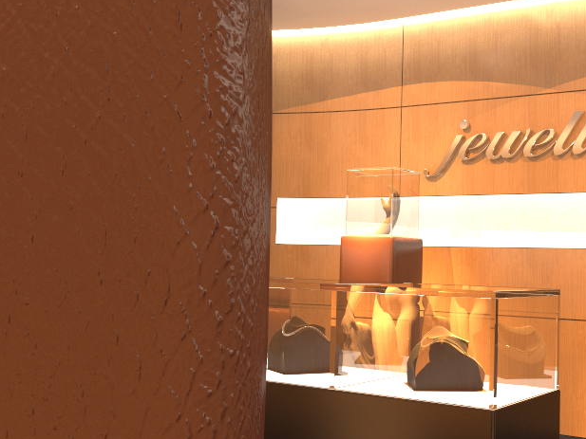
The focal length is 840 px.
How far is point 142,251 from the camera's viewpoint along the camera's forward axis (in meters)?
0.26

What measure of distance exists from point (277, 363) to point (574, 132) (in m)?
3.75

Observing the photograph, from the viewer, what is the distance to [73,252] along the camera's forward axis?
0.26 m

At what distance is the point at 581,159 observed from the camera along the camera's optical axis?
597 cm

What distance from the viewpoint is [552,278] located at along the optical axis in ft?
19.9

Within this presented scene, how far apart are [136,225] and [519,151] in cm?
628

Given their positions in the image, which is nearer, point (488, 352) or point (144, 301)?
point (144, 301)

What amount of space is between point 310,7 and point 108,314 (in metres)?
6.63

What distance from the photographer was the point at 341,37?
7254mm

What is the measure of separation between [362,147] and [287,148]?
0.70 meters

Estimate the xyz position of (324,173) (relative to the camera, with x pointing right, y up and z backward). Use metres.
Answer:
(0.27, 0.39, -7.25)

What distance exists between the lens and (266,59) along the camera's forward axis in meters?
0.31

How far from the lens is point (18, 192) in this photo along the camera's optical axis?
254 mm

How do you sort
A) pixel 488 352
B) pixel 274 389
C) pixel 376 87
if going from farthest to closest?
1. pixel 376 87
2. pixel 274 389
3. pixel 488 352

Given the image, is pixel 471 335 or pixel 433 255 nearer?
pixel 471 335

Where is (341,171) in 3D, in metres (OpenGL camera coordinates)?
(0.42, 0.41, -7.18)

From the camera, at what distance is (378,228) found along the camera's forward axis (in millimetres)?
6073

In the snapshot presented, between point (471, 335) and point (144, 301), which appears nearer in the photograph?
point (144, 301)

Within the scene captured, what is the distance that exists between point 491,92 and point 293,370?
3980 mm

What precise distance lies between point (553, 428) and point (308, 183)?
4.49 meters

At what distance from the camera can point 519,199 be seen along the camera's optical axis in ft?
20.5

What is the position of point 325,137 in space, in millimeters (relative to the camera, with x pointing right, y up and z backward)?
(281, 713, -7265)

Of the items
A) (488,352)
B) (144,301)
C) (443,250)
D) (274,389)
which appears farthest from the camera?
(443,250)
